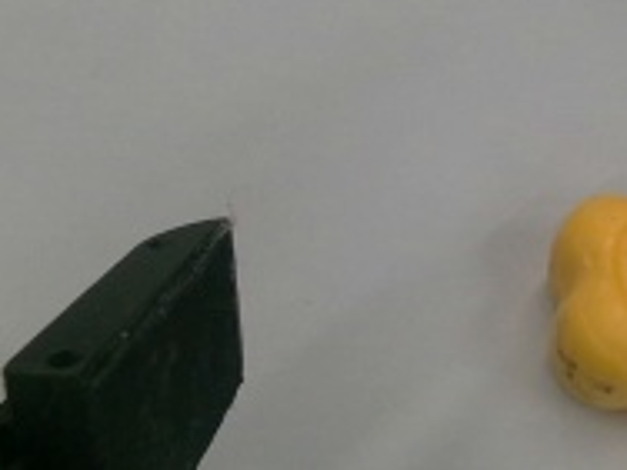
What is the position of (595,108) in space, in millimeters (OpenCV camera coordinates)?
(94, -42, 229)

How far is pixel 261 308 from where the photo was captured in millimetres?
203

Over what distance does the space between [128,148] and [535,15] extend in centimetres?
14.8

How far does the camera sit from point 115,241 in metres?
0.22

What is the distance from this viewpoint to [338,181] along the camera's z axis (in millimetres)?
223

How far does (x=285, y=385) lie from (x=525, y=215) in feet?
0.28

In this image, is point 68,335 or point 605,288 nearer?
point 68,335

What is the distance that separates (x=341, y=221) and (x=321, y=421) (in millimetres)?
59

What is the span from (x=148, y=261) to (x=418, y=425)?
11.1cm

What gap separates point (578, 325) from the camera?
159 millimetres

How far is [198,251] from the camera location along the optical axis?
3.62 inches

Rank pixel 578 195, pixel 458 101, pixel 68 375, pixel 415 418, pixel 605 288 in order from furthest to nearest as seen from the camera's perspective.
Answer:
pixel 458 101 > pixel 578 195 > pixel 415 418 > pixel 605 288 > pixel 68 375

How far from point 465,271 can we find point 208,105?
10.1 centimetres

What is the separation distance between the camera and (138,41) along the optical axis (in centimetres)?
26.0

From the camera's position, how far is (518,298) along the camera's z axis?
197mm

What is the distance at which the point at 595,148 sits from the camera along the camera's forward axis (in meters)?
0.22

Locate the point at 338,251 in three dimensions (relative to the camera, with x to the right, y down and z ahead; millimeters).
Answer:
(8, 5, 210)

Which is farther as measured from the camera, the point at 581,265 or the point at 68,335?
the point at 581,265

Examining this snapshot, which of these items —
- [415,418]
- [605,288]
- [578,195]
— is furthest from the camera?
[578,195]

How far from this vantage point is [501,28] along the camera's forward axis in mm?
252

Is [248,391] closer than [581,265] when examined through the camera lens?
No

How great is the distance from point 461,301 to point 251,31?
0.12m

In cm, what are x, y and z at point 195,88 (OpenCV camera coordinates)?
(-3.8, -4.8, 24.6)
